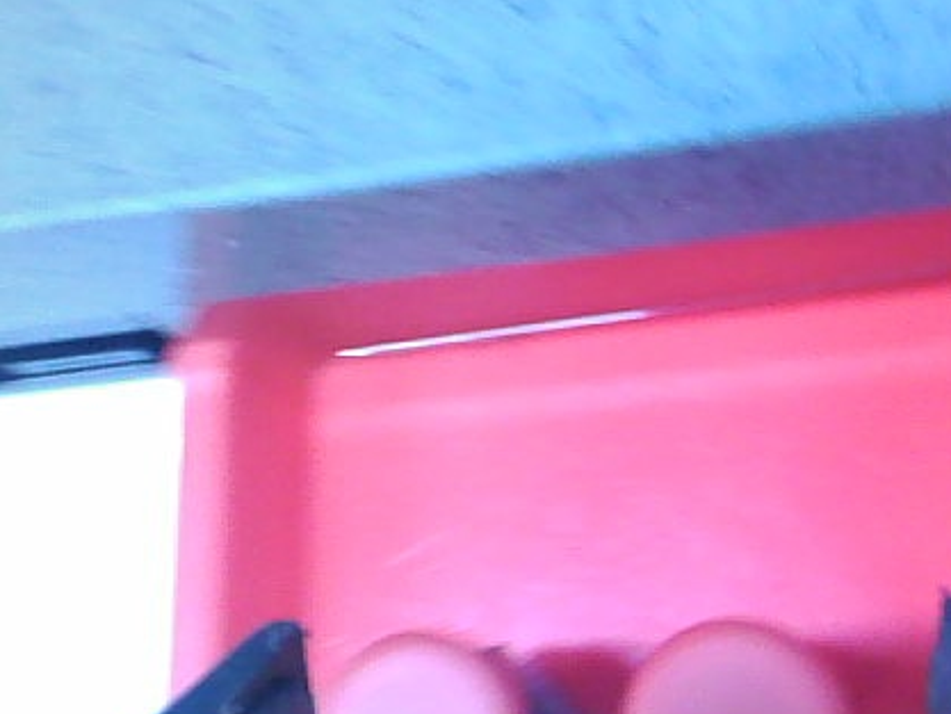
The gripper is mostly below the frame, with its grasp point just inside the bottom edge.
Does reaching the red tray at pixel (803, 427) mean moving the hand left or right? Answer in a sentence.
The red tray at pixel (803, 427) lies to the gripper's right.
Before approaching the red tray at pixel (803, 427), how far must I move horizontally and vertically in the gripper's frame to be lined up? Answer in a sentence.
The in-plane displacement from the gripper axis to the red tray at pixel (803, 427) amounts to 1.7 inches to the right and 1.4 inches down.
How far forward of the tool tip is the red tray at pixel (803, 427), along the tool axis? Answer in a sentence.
The forward offset of the red tray at pixel (803, 427) from the gripper's fingertips along the approach axis is 6.3 inches.
